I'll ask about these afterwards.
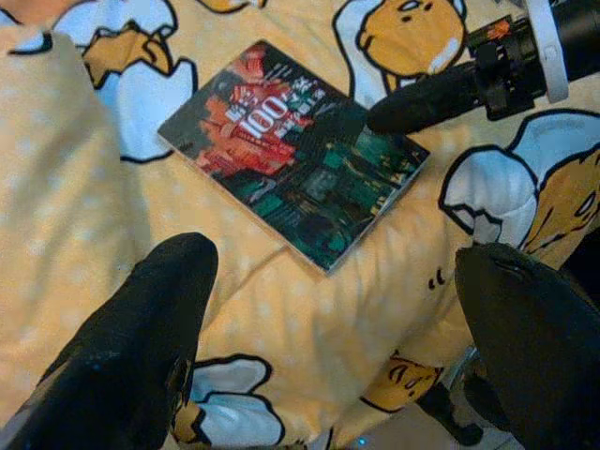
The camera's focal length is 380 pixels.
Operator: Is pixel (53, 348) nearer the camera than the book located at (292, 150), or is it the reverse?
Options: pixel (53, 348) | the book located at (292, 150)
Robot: pixel (53, 348)
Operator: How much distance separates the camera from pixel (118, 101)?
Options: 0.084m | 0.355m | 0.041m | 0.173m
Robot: 0.355m
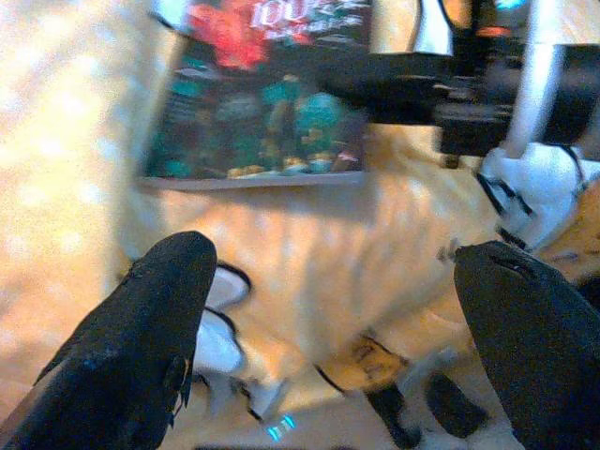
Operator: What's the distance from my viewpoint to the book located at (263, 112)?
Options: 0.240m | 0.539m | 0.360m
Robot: 0.240m
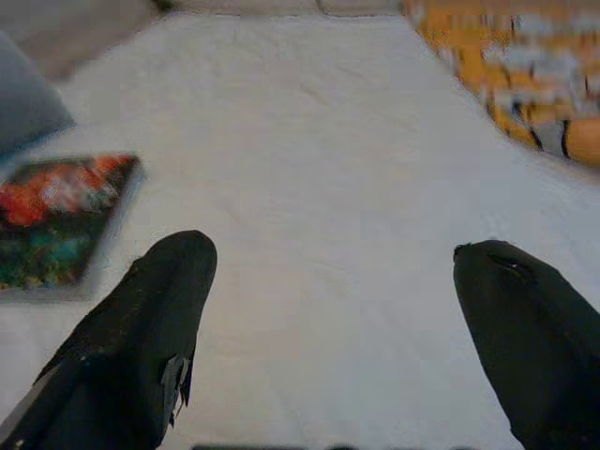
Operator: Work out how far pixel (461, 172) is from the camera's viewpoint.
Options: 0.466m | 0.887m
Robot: 0.466m
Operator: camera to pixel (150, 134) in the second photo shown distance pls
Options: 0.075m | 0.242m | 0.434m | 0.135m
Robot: 0.242m
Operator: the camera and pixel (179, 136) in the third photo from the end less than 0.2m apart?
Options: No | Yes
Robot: No
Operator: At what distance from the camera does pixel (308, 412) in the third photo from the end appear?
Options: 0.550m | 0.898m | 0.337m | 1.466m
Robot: 0.337m
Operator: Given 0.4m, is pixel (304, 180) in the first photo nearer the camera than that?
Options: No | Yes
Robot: Yes
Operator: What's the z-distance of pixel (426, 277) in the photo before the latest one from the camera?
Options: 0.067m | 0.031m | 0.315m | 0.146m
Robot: 0.315m
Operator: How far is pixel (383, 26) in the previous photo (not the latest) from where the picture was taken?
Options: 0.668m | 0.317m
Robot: 0.317m
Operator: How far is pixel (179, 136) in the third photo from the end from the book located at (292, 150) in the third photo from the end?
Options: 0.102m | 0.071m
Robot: 0.102m
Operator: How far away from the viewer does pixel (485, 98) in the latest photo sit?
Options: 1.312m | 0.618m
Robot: 0.618m
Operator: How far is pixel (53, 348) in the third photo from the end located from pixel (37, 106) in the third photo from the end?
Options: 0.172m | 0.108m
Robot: 0.172m
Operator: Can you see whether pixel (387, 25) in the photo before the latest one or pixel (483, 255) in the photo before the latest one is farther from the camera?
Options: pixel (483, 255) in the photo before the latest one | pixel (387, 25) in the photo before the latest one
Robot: pixel (387, 25) in the photo before the latest one
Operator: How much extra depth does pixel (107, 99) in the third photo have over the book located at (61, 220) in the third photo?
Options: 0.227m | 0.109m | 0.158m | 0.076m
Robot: 0.227m
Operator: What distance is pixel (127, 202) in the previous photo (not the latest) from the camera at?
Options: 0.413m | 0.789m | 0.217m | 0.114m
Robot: 0.217m
